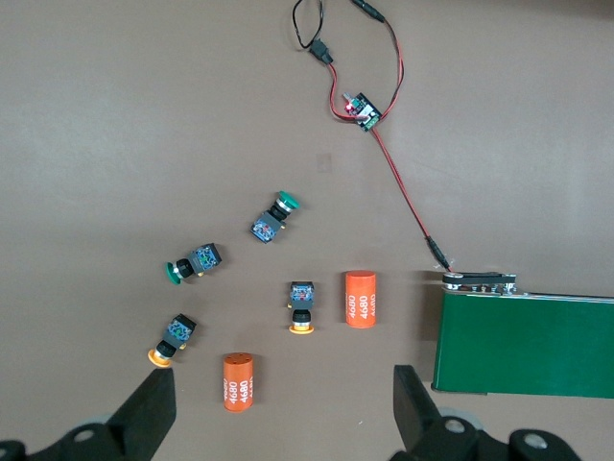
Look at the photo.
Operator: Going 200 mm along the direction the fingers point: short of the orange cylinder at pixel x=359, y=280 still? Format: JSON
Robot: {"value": true}
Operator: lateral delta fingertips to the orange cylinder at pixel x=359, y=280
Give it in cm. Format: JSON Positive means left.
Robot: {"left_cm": -8.3}
